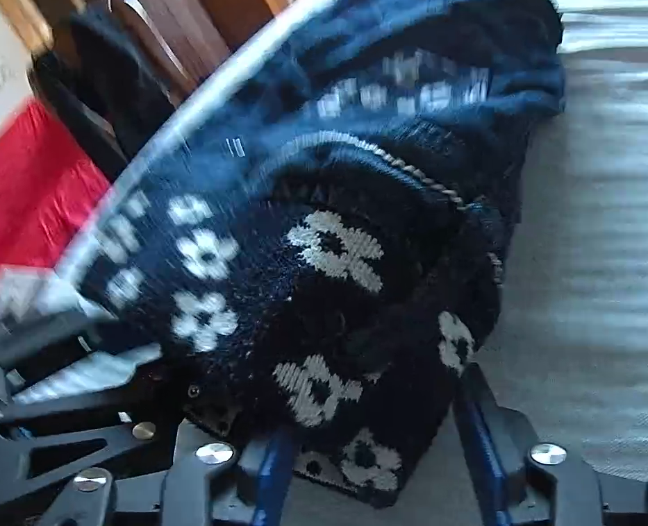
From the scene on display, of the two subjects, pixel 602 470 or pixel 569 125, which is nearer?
pixel 602 470

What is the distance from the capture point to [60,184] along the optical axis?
1.194m

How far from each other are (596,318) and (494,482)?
79 mm

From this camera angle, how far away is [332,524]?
4.65 inches

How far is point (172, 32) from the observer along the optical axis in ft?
8.800

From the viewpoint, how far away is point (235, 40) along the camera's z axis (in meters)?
2.976

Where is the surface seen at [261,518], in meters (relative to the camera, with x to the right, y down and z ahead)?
(-0.013, 0.049, 0.072)

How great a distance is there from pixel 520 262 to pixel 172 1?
10.250ft

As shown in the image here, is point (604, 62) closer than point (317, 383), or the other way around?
point (317, 383)

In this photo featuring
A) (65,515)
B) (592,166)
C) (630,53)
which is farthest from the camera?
(630,53)

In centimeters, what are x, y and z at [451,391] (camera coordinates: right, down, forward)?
(3.4, 3.5, 11.0)

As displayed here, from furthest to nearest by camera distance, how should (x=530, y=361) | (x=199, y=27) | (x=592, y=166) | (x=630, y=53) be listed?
(x=199, y=27) → (x=630, y=53) → (x=592, y=166) → (x=530, y=361)

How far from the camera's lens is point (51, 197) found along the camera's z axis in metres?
1.173

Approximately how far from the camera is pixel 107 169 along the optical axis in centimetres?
94.0

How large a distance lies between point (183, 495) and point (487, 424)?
0.067 metres

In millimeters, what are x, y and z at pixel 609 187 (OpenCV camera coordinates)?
(116, -32, 146)

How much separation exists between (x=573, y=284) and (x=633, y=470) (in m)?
0.068

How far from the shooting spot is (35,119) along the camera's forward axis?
43.14 inches

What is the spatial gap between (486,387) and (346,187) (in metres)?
0.066

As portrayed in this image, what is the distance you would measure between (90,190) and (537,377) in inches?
56.83

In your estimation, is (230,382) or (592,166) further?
(592,166)

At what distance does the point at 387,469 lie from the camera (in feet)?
0.351

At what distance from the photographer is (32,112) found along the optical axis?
1084 millimetres
